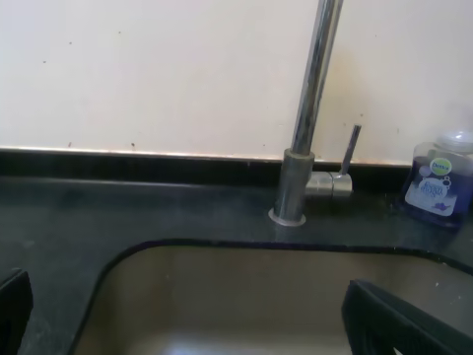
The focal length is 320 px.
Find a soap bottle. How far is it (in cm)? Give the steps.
Position in the image: (449, 168)
Edges: (431, 220), (461, 131)
Size in the image = sqrt((461 - 431)^2 + (220 - 131)^2) = 94 px
Real size ≈ 12.8 cm
Distance from the camera = focal length * real size / size in the image = 320 * 12.8 / 94 = 43.6 cm
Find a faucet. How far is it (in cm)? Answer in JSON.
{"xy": [303, 182], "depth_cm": 39.4}
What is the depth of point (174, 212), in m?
0.44
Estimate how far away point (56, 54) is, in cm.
44.2
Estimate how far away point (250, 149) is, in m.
0.49
